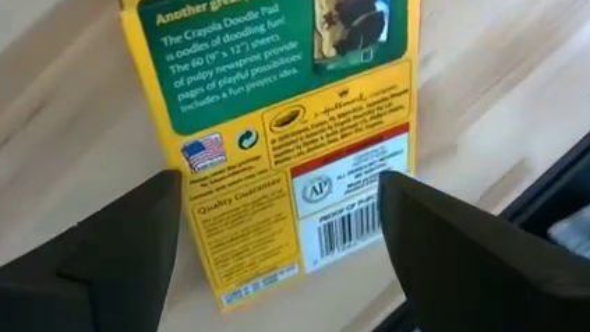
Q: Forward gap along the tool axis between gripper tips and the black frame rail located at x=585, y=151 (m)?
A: 0.09
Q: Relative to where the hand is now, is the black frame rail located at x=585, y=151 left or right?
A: right
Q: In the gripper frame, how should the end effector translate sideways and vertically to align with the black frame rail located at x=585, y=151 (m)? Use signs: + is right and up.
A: (0.15, -0.03)
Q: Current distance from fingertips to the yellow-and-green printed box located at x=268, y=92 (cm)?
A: 2
